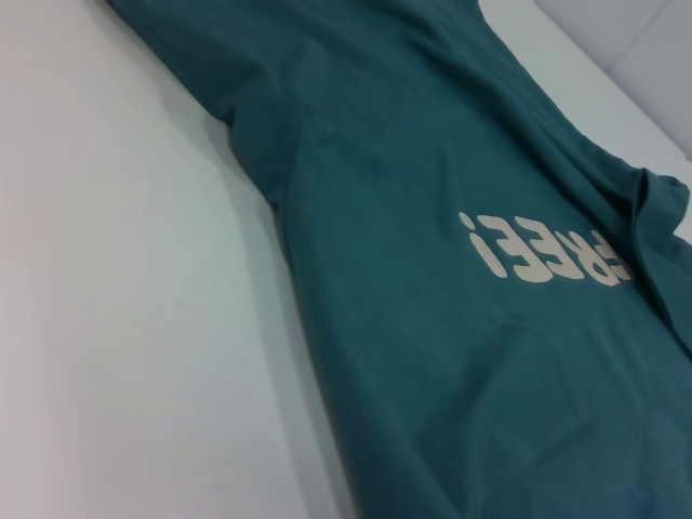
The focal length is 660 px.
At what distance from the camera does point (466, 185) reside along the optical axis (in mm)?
424

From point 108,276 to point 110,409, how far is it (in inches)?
2.04

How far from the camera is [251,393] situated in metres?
0.22

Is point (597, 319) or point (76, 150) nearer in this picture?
point (76, 150)

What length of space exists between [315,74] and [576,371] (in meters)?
0.24

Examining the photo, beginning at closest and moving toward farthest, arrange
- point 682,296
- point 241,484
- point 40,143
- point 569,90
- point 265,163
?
point 241,484
point 40,143
point 265,163
point 682,296
point 569,90

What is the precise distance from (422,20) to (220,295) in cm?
42.1

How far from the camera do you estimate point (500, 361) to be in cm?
29.5

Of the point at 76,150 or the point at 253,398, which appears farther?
the point at 76,150

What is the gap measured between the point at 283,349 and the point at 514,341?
12.6 centimetres

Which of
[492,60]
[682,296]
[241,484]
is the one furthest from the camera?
[492,60]

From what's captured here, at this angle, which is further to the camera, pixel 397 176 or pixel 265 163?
pixel 397 176

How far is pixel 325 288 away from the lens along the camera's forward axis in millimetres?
264

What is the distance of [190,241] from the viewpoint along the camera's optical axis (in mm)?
257

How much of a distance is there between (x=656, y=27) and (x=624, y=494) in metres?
0.82

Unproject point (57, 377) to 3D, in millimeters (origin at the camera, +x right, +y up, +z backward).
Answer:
(-80, -32, -189)

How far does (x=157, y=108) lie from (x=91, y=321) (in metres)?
0.14

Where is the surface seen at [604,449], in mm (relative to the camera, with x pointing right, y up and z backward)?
(118, -82, -295)

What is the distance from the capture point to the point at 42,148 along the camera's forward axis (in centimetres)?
25.1

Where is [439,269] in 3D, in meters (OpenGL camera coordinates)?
(0.050, -0.002, -0.330)

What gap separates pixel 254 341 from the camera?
0.783 feet

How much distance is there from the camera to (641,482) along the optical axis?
294mm

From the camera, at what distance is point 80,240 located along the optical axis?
229 millimetres
